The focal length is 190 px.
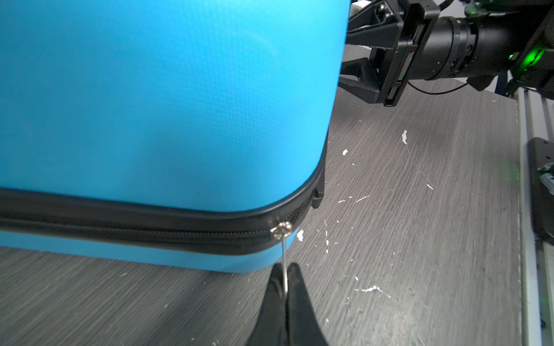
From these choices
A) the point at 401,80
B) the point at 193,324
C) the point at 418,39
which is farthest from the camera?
the point at 401,80

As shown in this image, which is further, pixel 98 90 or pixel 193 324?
pixel 193 324

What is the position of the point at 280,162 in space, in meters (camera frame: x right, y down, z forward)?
(-0.001, -0.001, 0.083)

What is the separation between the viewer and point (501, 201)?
0.817 feet

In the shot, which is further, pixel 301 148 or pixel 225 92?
pixel 301 148

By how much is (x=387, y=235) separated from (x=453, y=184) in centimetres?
13.2

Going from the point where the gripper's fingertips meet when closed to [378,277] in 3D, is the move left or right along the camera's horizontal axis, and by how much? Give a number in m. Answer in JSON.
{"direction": "right", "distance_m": 0.091}

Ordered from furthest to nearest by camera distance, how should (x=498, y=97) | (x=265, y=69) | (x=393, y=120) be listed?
(x=498, y=97), (x=393, y=120), (x=265, y=69)

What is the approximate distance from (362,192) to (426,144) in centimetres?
15.5

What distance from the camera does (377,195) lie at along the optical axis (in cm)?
24.2

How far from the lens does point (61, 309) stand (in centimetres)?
15.4

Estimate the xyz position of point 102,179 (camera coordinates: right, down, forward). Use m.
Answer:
(-0.078, 0.005, 0.083)

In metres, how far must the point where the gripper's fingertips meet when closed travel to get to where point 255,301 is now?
0.095

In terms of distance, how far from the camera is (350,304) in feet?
0.558

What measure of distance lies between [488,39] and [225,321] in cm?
34.4

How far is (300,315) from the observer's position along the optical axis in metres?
0.062

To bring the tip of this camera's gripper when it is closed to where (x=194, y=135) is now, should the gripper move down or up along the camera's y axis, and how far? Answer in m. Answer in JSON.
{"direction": "up", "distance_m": 0.061}

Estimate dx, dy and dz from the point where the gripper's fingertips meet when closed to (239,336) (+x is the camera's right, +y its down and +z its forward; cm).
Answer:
(-3.4, 7.4, 5.8)

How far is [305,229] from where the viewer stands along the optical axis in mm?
209

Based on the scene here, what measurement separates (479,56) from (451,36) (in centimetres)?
3.8

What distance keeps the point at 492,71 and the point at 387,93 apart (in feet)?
0.339

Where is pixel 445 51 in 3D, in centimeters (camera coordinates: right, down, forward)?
(16.5, -10.9, 19.7)

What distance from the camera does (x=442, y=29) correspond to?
192 millimetres

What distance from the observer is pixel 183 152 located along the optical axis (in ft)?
0.239

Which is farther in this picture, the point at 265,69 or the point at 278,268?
the point at 278,268

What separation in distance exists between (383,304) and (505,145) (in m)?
0.346

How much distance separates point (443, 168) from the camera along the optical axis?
278 millimetres
